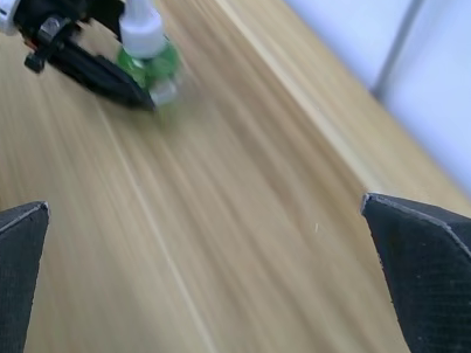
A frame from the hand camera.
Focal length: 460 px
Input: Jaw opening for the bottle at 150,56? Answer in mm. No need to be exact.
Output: 38 mm or so.
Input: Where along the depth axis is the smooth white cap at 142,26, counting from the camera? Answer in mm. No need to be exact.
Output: Its depth is about 288 mm.
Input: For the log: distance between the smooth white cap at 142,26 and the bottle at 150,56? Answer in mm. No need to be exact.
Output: approx 21 mm
